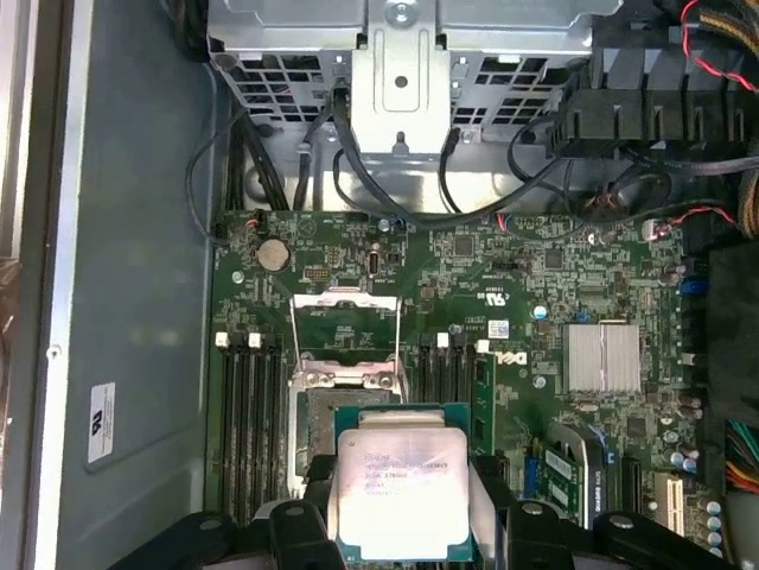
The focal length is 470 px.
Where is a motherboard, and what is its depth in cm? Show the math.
Location: (530, 325)
Edges: (208, 358), (683, 384)
Size in the image = sqrt((683 - 208)**2 + (384 - 358)**2) = 476 px
Actual size ~ 30.2 cm
Depth = focal length * actual size / size in the image = 470 * 30.2 / 476 = 29.8 cm
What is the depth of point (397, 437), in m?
0.155
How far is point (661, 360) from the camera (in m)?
0.296
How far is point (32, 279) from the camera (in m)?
0.156
